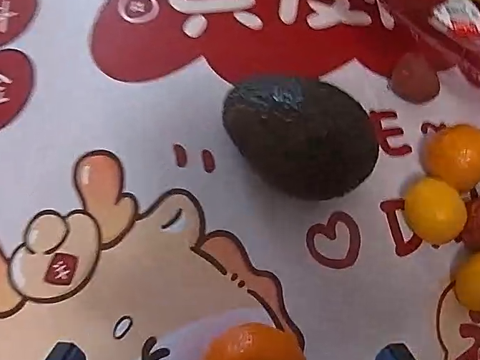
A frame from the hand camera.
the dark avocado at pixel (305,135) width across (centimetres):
7
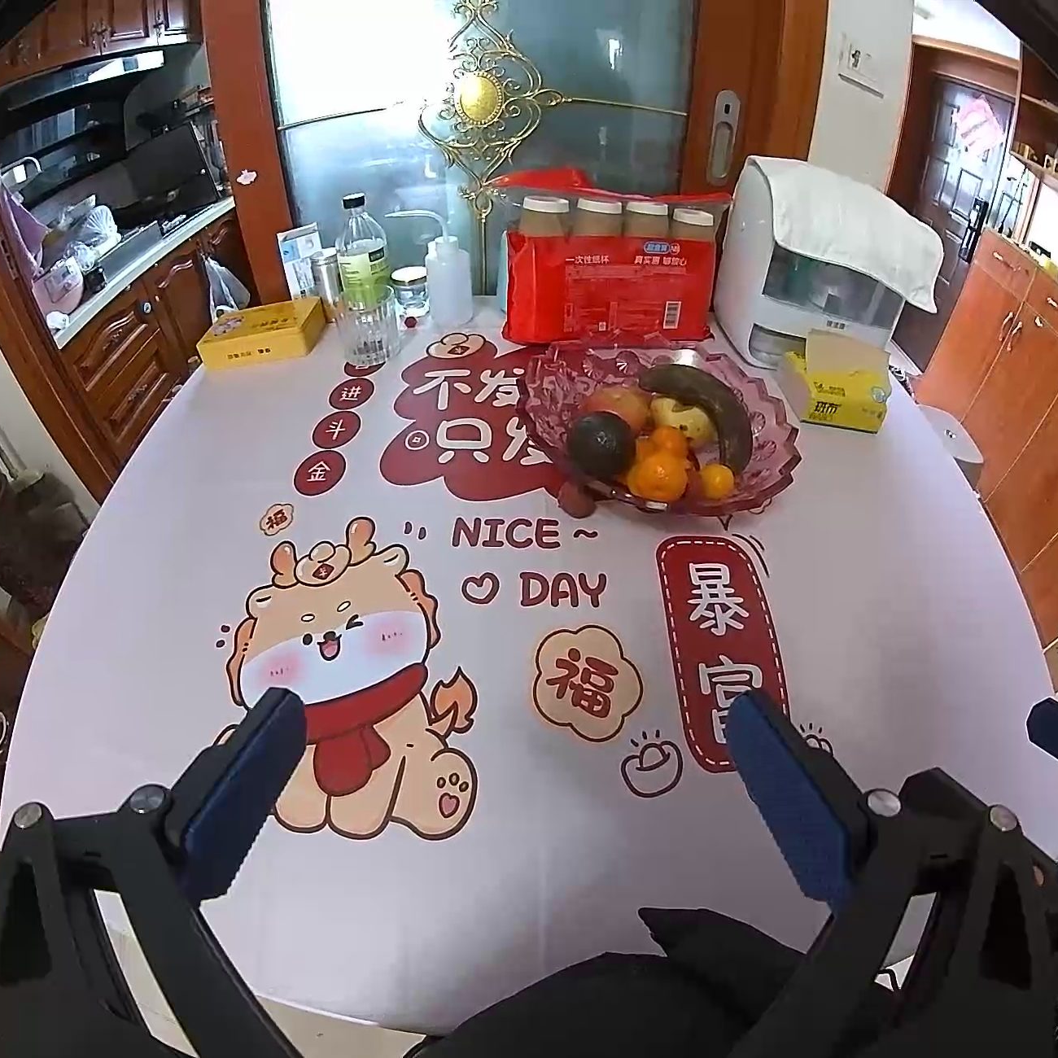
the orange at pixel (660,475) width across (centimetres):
5
